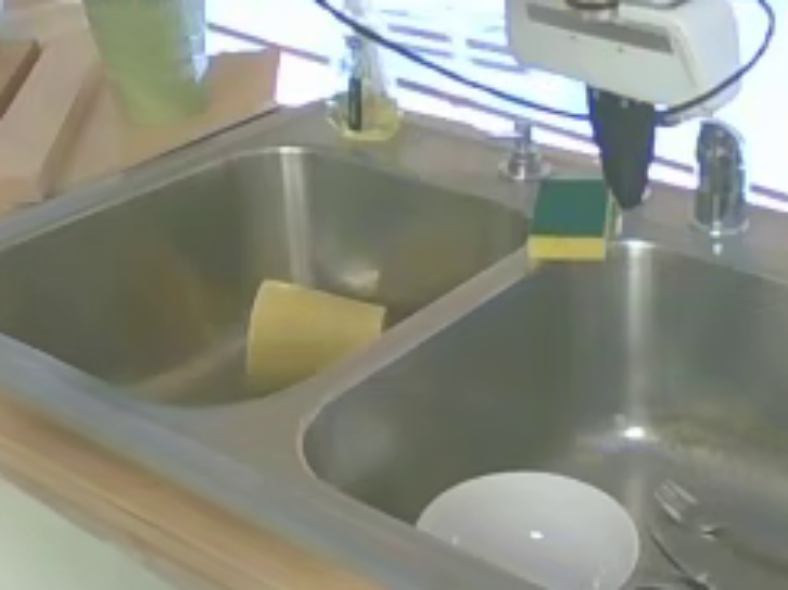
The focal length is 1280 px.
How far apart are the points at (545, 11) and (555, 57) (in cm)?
3.3
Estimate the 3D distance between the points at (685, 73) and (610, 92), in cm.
8.9
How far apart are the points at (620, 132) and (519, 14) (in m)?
0.11
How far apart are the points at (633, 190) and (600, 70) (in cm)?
9.7
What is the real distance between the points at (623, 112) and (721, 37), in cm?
10.7
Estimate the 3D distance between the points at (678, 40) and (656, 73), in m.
0.04
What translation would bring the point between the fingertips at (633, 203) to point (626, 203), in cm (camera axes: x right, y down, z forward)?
-0.5, 0.0, -1.3
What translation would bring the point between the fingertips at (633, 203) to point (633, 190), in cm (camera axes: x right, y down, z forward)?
-0.1, -0.9, -1.8
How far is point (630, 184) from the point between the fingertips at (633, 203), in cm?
2.8
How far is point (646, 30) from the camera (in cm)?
83.0
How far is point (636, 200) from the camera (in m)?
0.93
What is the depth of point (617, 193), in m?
0.93
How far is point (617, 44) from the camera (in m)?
0.85
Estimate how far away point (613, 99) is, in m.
0.89
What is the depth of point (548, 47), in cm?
91.0
